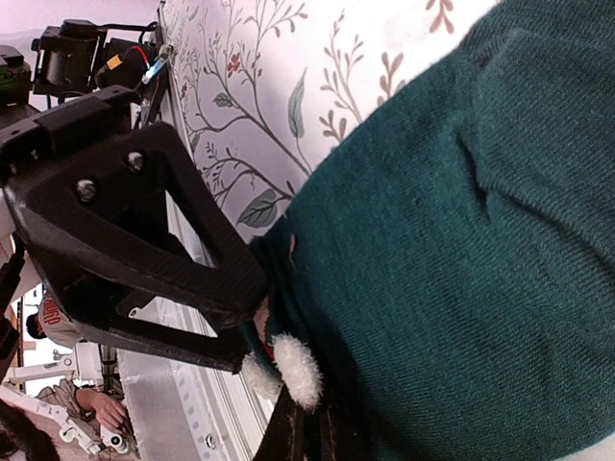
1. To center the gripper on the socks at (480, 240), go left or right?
right
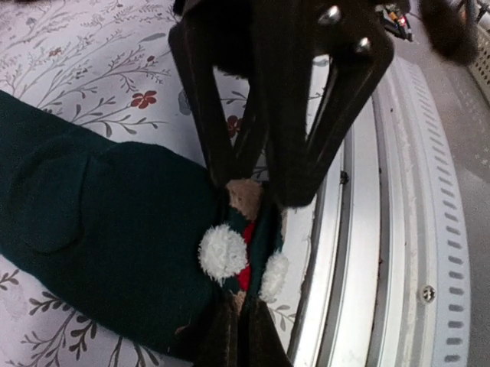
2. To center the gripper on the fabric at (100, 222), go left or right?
left
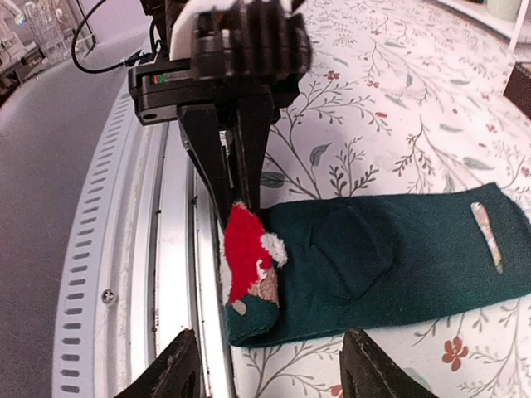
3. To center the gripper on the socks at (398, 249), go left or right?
right
